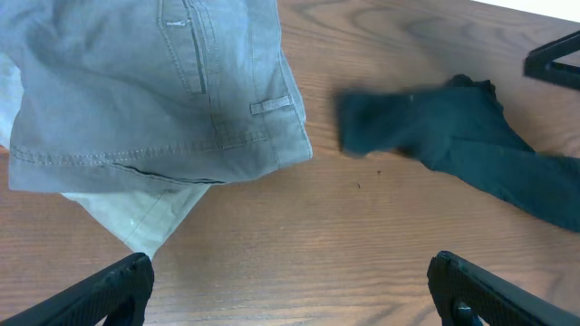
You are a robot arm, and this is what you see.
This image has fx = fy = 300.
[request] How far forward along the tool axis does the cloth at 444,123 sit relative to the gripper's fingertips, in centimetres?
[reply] Approx. 35.2 centimetres
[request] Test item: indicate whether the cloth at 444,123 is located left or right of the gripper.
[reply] Right
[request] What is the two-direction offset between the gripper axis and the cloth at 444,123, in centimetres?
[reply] Right by 22.9 centimetres, down by 6.8 centimetres
